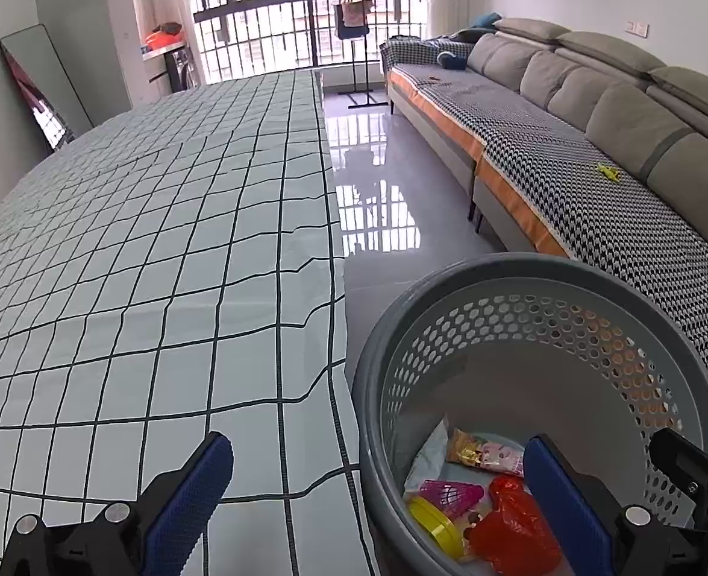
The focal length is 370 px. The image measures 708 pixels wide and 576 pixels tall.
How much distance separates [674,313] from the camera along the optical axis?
0.524 metres

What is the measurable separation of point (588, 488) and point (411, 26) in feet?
13.703

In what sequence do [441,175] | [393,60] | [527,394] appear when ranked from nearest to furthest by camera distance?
[527,394] → [441,175] → [393,60]

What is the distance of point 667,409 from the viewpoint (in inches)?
8.01

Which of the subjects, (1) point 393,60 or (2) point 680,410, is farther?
(1) point 393,60

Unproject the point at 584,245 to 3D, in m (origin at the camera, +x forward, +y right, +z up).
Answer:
(0.718, 0.515, 0.111)

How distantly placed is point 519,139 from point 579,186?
12.66 inches

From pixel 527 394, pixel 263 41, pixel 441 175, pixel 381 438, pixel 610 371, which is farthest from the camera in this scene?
pixel 263 41

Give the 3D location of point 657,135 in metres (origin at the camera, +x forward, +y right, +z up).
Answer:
(0.889, 1.033, 0.584)

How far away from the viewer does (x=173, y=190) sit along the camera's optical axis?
1.173 feet

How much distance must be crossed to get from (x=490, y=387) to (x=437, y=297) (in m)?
0.158

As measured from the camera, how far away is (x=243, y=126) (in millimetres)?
484

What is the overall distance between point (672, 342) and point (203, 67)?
12.812ft

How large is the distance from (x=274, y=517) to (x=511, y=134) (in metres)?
1.320

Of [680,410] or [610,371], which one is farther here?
[610,371]

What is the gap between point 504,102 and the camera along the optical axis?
152.9 cm

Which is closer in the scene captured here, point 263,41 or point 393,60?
point 393,60

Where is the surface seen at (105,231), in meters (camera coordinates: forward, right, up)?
(0.320, -0.259, 0.067)

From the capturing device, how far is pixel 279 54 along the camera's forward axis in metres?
3.180

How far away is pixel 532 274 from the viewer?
0.272 meters

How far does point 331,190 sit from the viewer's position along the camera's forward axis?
0.310 meters

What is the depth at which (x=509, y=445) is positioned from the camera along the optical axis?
15.88 inches

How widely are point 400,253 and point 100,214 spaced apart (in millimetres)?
1183
